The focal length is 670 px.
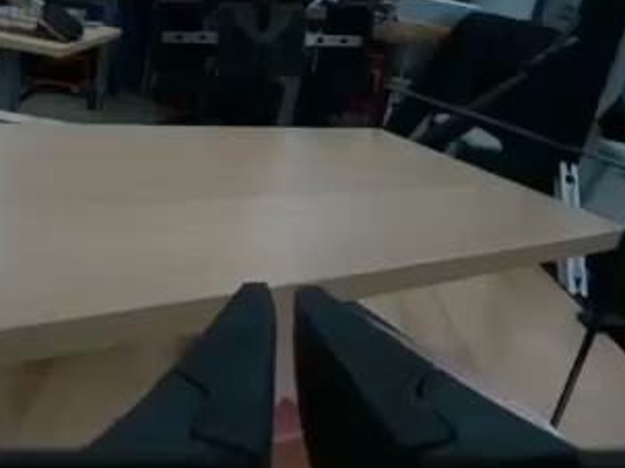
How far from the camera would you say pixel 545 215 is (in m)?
0.404

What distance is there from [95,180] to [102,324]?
0.118 m

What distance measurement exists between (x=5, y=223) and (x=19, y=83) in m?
2.514

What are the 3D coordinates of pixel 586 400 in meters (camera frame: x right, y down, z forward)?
(0.198, 0.122, 0.522)

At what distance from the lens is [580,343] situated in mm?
624

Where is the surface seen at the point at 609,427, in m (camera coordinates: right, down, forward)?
(0.199, 0.131, 0.489)

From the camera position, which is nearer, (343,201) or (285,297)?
(285,297)

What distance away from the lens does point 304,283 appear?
23.9 cm

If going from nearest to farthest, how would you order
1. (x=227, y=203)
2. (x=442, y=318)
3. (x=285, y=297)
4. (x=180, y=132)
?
(x=285, y=297)
(x=227, y=203)
(x=180, y=132)
(x=442, y=318)

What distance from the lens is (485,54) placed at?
249.6cm

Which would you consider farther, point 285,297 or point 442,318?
point 442,318

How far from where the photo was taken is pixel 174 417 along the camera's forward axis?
6.3 cm

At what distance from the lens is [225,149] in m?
0.386

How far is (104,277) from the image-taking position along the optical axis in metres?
0.211

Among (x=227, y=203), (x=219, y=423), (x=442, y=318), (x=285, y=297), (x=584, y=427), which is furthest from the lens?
(x=442, y=318)

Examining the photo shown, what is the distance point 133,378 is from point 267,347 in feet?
1.122

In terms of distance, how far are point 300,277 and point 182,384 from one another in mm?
173

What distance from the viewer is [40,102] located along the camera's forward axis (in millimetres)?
3961

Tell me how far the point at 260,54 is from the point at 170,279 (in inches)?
13.18

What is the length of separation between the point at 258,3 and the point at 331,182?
0.789 ft

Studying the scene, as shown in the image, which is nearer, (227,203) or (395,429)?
(395,429)

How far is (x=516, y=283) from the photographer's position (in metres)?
0.726

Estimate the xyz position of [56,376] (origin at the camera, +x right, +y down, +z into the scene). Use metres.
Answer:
(-0.151, 0.084, 0.380)
